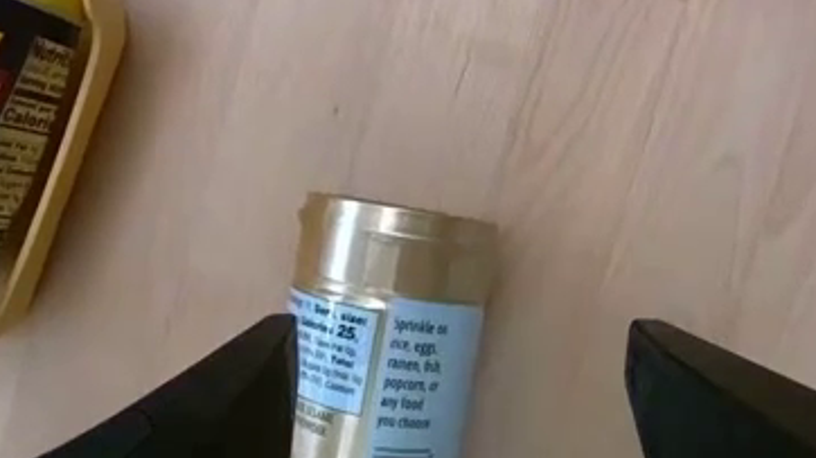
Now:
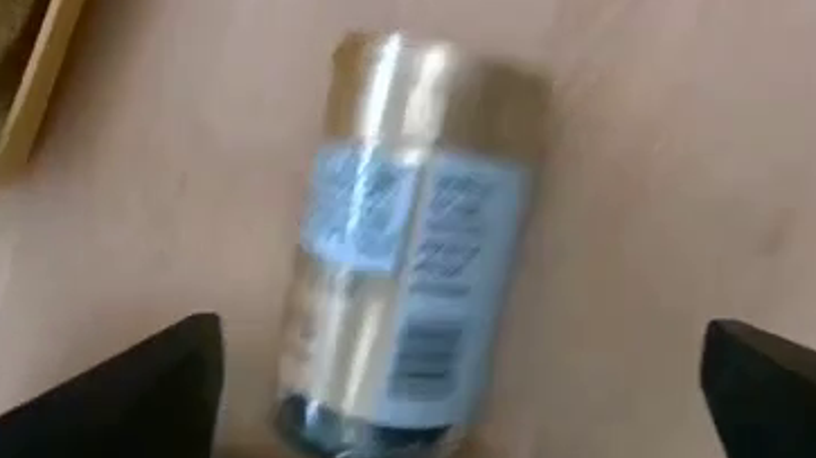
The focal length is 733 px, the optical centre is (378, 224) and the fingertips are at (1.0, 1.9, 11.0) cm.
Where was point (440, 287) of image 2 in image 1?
[404, 421]
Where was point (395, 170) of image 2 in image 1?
[357, 317]
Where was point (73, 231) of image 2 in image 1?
[68, 372]
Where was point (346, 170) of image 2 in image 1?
[315, 316]
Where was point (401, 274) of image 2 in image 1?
[367, 411]
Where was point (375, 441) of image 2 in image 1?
out of view
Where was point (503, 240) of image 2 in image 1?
[460, 374]
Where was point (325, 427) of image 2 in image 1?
out of view
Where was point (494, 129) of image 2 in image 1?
[445, 276]
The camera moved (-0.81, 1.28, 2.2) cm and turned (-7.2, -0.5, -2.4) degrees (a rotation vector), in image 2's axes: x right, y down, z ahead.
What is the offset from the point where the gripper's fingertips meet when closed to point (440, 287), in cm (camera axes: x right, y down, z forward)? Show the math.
In image 1: (404, 421)
Lens distortion: small
Without the rotation = (404, 421) rotated by (7.2, 0.5, 2.4) degrees = (404, 326)
Shift in y = 326 - 287 = 39 px
Pixels from centre = 326 - 224 = 102 px
Depth = (focal length · move down - pixels from centre · move ahead) / shift = (733 · 1.28 - 102 · 2.2) / 39 = (938.24 - 224.4) / 39 = 713.84 / 39 = 18.3 cm
Right of the camera = (x - centre x) · depth / focal length = (440 - 378) · 18.3 / 733 = 1.5 cm
Down from the camera = (y - centre y) · depth / focal length = (287 - 224) · 18.3 / 733 = 1.6 cm
Offset = (right, down, depth) - fingertips = (1.5, 1.6, 18.3) - (1.0, 1.9, 11.0) = (0.5, -0.3, 7.3) cm
Between the fingers? no
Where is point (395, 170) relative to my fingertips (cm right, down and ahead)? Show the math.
In image 1: (357, 317)
Lens distortion: small
Without the rotation = (357, 317) rotated by (7.2, 0.5, 2.4) degrees = (362, 224)
Shift in y = 224 - 170 = 54 px
Pixels from centre = 224 - 224 = 0 px
Depth = (focal length · move down - pixels from centre · move ahead) / shift = (733 · 1.28 - 0 · 2.2) / 54 = (938.24 - 0) / 54 = 938.24 / 54 = 17.4 cm
Right of the camera = (x - centre x) · depth / focal length = (395 - 378) · 17.4 / 733 = 0.4 cm
Down from the camera = (y - centre y) · depth / focal length = (170 - 224) · 17.4 / 733 = -1.3 cm
Offset = (right, down, depth) - fingertips = (0.4, -1.3, 17.4) - (1.0, 1.9, 11.0) = (-0.6, -3.2, 6.4) cm
Between the fingers? no
